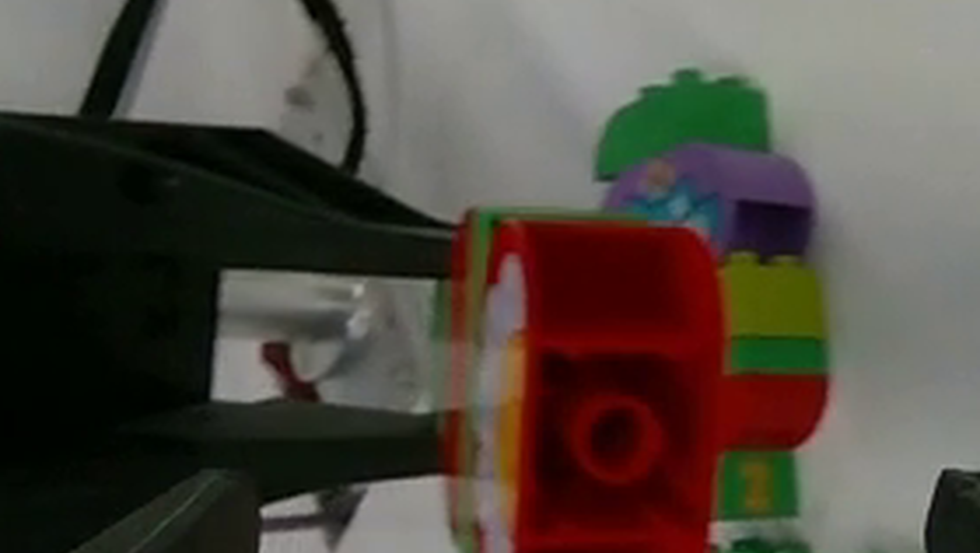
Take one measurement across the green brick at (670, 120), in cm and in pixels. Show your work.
Actual size: about 5.1 cm
Endpoints: (603, 133), (768, 103)
Size in the image = sqrt((768 - 603)^2 + (133 - 103)^2) = 168 px
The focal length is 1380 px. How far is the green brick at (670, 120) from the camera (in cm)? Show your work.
Distance = focal length * actual size / size in the image = 1380 * 5.1 / 168 = 41.9 cm
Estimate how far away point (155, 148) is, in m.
0.28
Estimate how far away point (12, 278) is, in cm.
24.8
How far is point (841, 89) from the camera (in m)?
0.38
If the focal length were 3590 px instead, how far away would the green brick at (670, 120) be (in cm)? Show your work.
Distance = focal length * actual size / size in the image = 3590 * 5.1 / 168 = 109.0 cm
